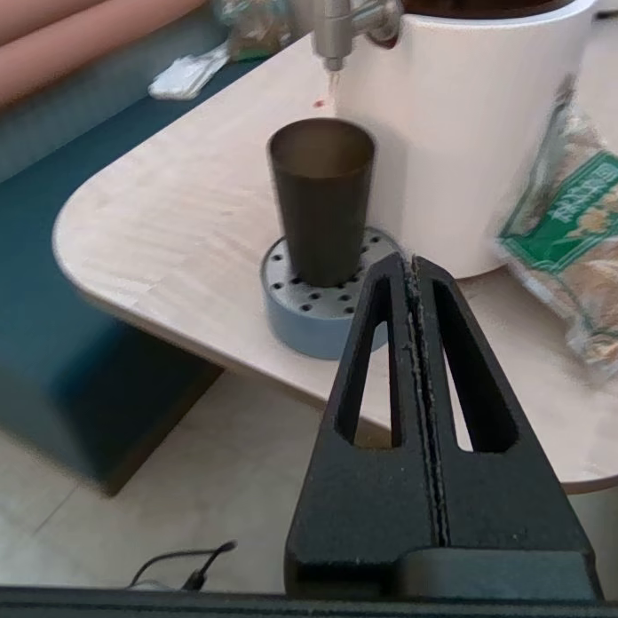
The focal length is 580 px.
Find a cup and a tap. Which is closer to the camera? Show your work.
Cup: at (321, 148), depth ≈ 42.3 cm
Tap: at (345, 19), depth ≈ 35.0 cm
Compare the depths: 35.0 < 42.3
Closer to the camera: tap
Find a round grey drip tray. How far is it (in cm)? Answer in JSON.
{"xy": [310, 312], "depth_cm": 44.2}
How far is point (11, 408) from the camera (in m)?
0.988
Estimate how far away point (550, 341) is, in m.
0.480
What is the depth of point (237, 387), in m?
1.321
